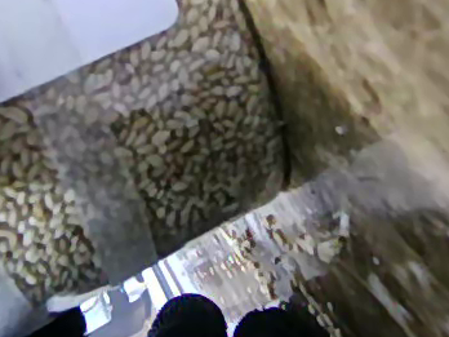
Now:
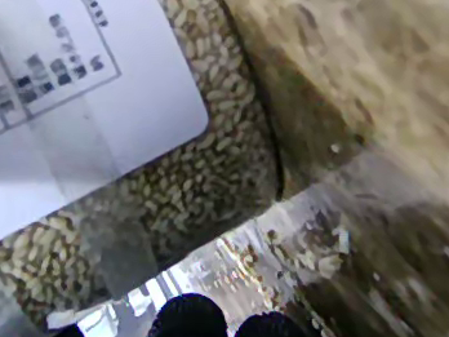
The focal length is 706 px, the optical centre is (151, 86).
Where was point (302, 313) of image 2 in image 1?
[299, 299]
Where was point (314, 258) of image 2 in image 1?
[313, 243]
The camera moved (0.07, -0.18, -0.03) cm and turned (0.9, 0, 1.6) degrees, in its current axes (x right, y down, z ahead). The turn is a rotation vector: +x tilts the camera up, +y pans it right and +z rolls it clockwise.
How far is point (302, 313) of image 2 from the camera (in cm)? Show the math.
In image 1: (299, 299)
Lens distortion: small
Without the rotation = (299, 299) rotated by (-0.9, 0, -1.6) degrees = (306, 307)
Shift in y = 307 − 313 = -6 px, too small to triangulate
Estimated depth ≈ 14.8 cm
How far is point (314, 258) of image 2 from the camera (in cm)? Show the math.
In image 1: (313, 243)
Lens distortion: small
Without the rotation = (313, 243) rotated by (-0.9, 0, -1.6) degrees = (318, 250)
Shift in y = 250 − 258 = -8 px, too small to triangulate
Estimated depth ≈ 12.4 cm
